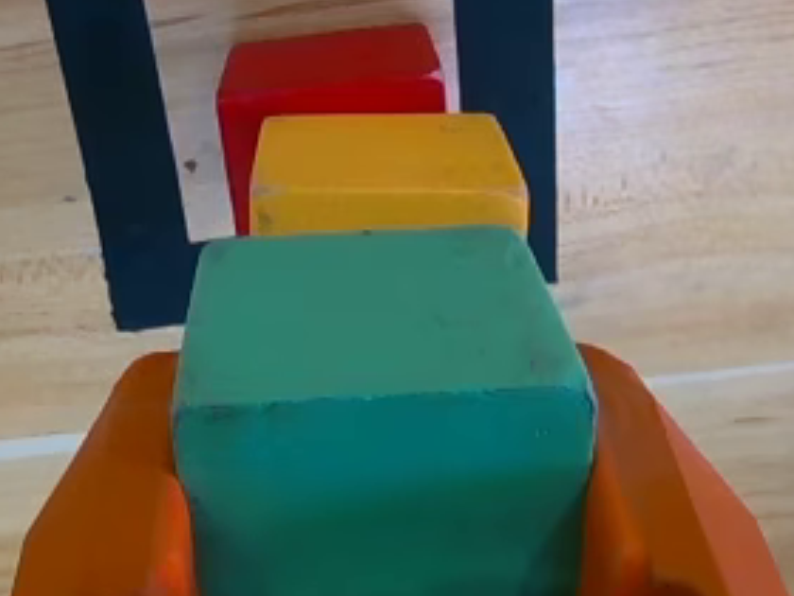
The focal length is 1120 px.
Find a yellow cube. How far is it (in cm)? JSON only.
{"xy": [426, 171], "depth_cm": 16.1}
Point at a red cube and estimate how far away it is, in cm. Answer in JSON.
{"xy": [375, 66], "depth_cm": 20.3}
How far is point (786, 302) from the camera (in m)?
0.255
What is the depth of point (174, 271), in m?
0.254
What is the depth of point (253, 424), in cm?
11.0
